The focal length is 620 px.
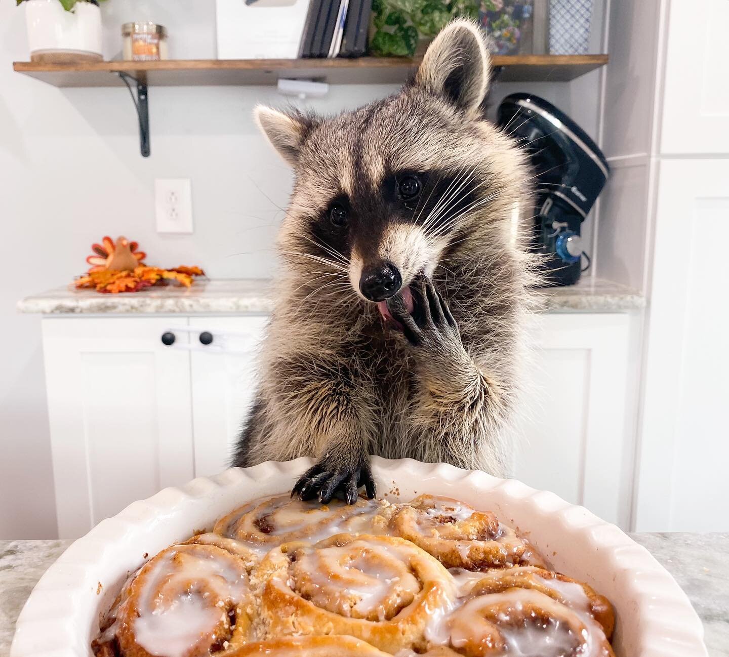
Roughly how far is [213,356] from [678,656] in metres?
1.76

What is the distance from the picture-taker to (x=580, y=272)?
2334mm

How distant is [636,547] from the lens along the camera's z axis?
673 mm

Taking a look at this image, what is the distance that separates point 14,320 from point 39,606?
2342 mm

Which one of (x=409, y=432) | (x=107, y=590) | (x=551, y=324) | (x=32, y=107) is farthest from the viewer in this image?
(x=32, y=107)

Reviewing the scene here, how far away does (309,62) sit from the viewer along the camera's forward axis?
6.86 feet

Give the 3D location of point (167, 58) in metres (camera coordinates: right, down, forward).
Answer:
(-0.74, -1.01, 2.31)

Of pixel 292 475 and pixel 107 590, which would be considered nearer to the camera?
pixel 107 590

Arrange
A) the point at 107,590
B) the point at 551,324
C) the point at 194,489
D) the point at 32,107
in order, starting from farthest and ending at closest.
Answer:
the point at 32,107, the point at 551,324, the point at 194,489, the point at 107,590

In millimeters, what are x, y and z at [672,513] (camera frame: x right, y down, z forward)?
(1081, 650, 2164)

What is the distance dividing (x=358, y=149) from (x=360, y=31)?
116 centimetres

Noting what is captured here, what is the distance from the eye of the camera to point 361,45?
6.82ft

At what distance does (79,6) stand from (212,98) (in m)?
0.54

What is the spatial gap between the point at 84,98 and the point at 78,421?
129cm

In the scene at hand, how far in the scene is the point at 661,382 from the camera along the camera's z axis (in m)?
2.05

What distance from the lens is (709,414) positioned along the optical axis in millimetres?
2092

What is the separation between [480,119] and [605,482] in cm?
145

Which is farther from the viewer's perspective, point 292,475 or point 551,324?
point 551,324

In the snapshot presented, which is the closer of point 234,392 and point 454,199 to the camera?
point 454,199

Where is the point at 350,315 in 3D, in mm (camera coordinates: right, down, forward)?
(-28, -25, 1174)

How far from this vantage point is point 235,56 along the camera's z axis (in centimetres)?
221

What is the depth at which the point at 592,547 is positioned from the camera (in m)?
0.70

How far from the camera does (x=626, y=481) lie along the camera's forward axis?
2.16m
